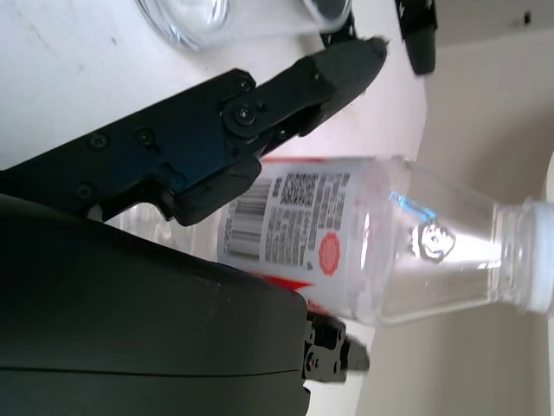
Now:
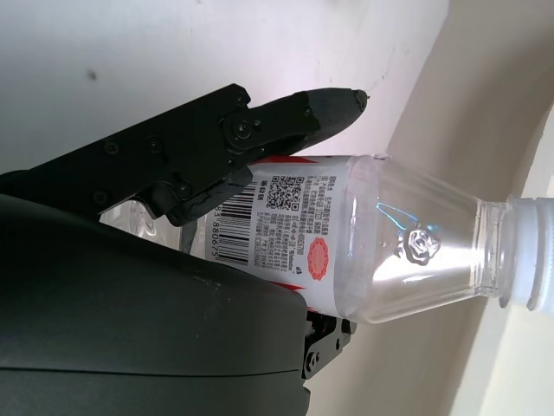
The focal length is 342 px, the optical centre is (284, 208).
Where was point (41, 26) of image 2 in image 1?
[100, 124]
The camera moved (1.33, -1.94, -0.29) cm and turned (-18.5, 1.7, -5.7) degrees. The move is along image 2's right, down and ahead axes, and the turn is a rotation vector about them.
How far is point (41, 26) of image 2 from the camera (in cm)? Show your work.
Same point in image 1: (100, 124)
Lens distortion: small
With the camera's turn undone = (100, 124) rotated by (18.5, -1.7, 5.7) degrees = (73, -34)
Shift in y = -34 − 26 = -60 px
Pixels from centre = -34 − 208 = -242 px
Depth = (focal length × move down − pixels from centre × move ahead) / shift = (342 × (-1.94) − (-242) × (-0.29)) / (-60) = (-663.48 − 70.18) / (-60) = -733.66 / (-60) = 12.2 cm
